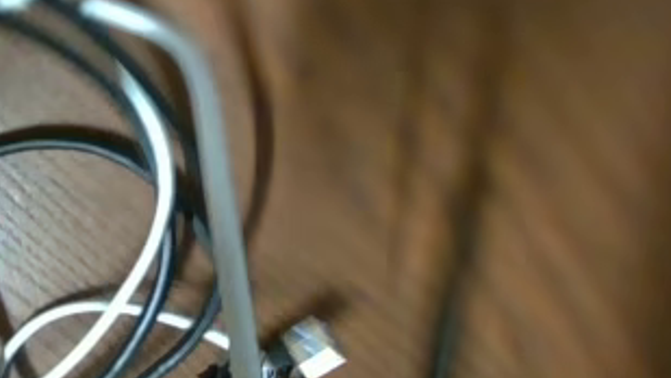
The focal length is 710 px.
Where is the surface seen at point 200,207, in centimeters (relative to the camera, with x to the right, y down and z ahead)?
(-3.8, 0.5, 19.3)

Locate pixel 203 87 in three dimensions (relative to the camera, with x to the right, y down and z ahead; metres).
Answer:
(-0.035, -0.026, 0.181)

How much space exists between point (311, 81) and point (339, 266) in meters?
0.06

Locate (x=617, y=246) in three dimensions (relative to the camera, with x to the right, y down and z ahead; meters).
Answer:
(0.089, 0.018, 0.238)

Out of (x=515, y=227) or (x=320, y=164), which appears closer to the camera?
(x=320, y=164)

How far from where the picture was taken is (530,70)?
0.21 metres

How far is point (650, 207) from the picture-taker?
0.24 meters

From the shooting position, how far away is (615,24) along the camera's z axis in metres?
0.21

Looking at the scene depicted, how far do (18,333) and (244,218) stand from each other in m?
0.07

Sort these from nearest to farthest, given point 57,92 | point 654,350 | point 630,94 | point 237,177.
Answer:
point 57,92 → point 237,177 → point 630,94 → point 654,350

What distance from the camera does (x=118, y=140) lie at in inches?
7.14

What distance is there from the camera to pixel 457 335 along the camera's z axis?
0.23 meters

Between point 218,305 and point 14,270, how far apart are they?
0.06 m

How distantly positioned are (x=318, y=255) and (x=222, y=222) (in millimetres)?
32

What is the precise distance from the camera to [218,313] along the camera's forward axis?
0.665 feet

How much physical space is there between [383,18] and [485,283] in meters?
0.09

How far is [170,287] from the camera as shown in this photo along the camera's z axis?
0.20 meters

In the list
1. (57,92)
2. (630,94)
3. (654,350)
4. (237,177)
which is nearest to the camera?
(57,92)

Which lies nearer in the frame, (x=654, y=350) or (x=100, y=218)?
(x=100, y=218)

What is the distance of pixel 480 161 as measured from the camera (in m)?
0.21

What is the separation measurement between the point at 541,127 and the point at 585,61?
0.02 m

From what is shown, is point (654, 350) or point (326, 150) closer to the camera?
point (326, 150)

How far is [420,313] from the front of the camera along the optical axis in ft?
0.73
